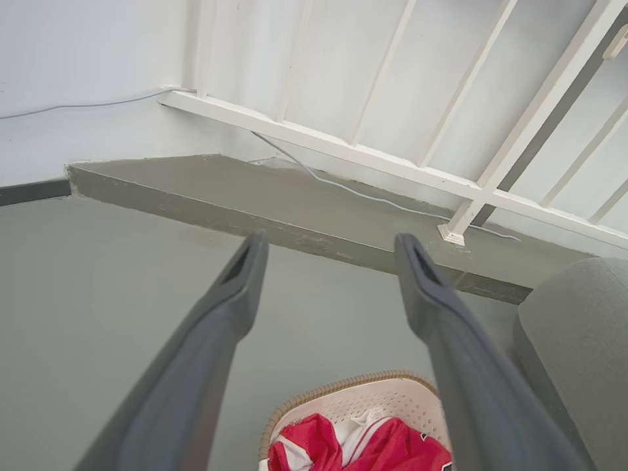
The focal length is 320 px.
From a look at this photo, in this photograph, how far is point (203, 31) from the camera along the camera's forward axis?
2.150ft

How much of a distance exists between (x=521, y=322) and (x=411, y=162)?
46.1 centimetres

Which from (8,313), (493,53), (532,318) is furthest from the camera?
(493,53)

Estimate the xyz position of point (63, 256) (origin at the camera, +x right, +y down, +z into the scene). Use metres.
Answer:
(-0.493, 0.040, 0.621)

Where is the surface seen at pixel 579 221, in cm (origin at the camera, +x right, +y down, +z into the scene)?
(78.5, -4.2, 91.4)

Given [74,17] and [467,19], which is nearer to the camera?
[74,17]

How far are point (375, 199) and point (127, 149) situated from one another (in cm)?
68.4

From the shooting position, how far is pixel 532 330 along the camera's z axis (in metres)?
0.675

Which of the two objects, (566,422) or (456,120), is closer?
(566,422)

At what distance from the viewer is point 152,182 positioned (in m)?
0.751

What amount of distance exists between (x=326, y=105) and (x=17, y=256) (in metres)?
0.834

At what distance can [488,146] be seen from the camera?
40.54 inches

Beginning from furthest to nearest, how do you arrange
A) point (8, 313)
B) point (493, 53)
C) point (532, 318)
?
point (493, 53) → point (532, 318) → point (8, 313)

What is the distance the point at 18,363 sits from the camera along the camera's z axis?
18.27 inches

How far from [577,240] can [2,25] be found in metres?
1.734

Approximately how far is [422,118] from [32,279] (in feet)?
3.422

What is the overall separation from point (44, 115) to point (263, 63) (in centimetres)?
51.2

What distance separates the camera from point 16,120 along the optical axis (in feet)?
1.904

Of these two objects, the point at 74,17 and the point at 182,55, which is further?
the point at 182,55

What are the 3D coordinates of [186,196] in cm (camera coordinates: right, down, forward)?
(-30.1, -9.2, 74.8)

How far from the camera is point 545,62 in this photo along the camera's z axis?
861mm

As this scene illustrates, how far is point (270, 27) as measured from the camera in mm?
784

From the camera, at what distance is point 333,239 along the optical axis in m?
0.810
